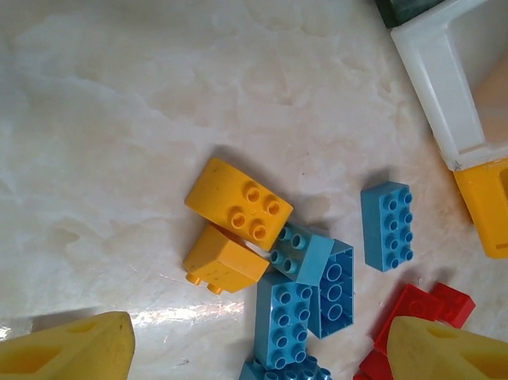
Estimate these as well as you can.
> Suppose the frame were flipped horizontally; would the yellow brick at (219,260) then be rightward of the blue brick at (387,217)?
A. no B. yes
B.
> To carry the yellow brick at (219,260) over to the blue brick at (387,217), should the arm head toward the right side of the frame?
A. no B. yes
B.
